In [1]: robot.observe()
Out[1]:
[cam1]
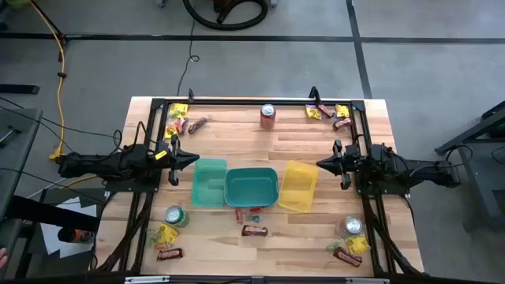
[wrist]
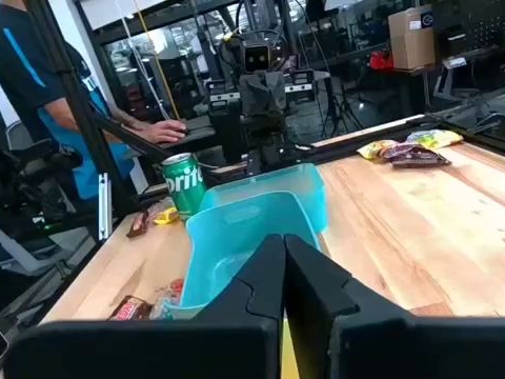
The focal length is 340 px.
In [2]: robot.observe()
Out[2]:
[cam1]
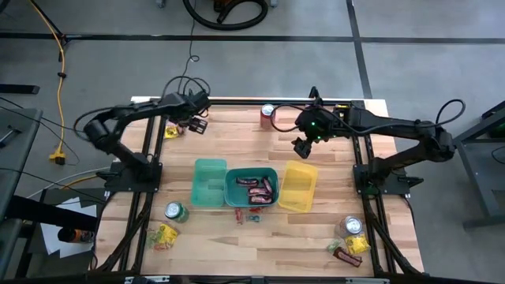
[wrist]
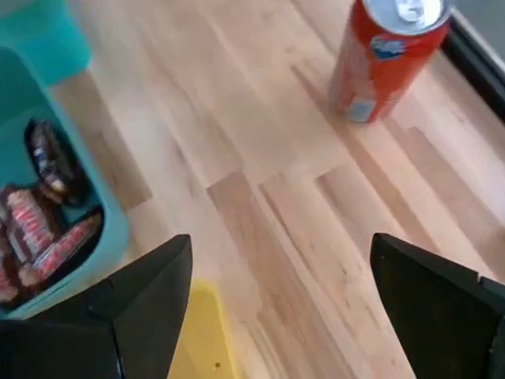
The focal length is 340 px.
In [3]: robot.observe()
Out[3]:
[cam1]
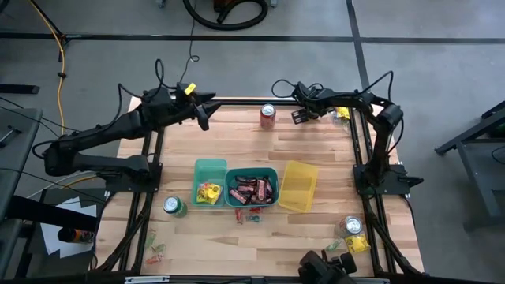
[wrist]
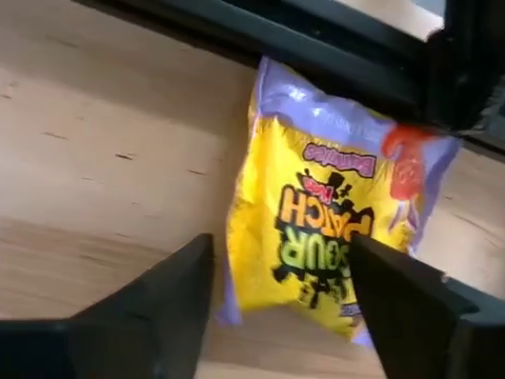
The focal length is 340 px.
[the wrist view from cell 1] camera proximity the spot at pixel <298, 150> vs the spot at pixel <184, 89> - the spot at pixel <298, 150>
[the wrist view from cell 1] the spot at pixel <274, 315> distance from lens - 2 in
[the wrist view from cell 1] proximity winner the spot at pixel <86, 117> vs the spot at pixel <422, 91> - the spot at pixel <86, 117>
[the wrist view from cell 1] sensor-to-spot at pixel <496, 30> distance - 84 in
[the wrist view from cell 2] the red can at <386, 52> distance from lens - 9 in
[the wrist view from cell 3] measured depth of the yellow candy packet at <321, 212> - 4 in
